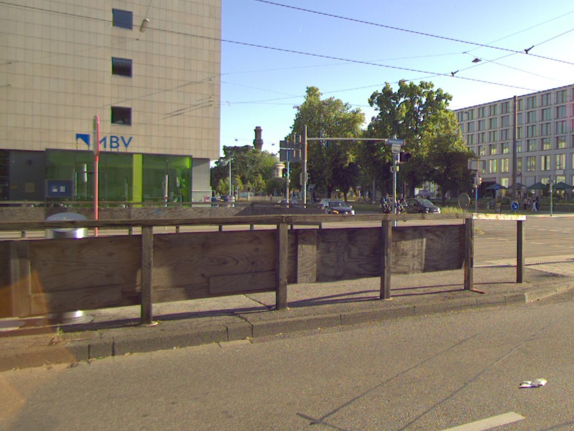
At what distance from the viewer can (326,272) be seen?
6.22 meters

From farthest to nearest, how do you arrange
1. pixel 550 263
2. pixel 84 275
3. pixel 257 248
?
pixel 550 263, pixel 257 248, pixel 84 275

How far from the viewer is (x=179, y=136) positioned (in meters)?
39.5

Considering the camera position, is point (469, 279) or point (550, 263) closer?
point (469, 279)

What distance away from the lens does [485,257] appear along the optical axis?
10763 millimetres

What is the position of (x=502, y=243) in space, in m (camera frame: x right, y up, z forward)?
(6.29, -0.81, 14.05)

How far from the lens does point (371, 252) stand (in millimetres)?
6487

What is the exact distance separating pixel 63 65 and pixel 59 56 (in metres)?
0.54

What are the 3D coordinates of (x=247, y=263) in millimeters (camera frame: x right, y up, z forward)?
(-416, -504, 5815)

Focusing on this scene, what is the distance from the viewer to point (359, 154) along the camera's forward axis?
2856 inches

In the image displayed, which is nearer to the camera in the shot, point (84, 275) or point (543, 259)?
point (84, 275)

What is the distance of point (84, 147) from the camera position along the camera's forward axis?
1307 inches

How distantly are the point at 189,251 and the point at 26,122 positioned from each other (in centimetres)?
3489

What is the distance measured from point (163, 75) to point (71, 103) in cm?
630

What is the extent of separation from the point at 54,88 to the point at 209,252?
3513 cm

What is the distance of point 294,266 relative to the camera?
604cm

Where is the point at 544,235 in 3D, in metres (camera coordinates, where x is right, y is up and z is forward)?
(8.87, -0.71, 16.35)

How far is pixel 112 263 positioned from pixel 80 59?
117 feet

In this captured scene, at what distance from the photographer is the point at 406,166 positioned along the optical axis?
61.4 meters

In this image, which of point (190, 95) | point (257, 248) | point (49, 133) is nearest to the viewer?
point (257, 248)

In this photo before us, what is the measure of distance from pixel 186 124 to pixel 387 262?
35.0 meters

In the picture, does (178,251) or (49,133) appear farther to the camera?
(49,133)

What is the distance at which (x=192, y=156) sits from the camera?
132 feet
